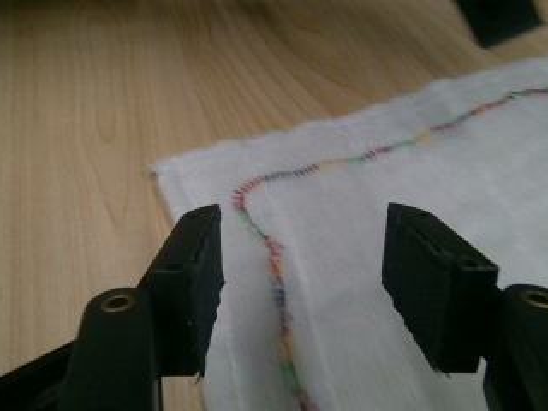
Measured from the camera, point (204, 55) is 8.4 inches away.
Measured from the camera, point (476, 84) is 8.2 inches away.
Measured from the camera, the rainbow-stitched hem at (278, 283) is 5.7 inches away.
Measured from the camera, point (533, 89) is 8.2 inches away.
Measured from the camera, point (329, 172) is 6.8 inches away.
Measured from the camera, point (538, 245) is 6.2 inches away.
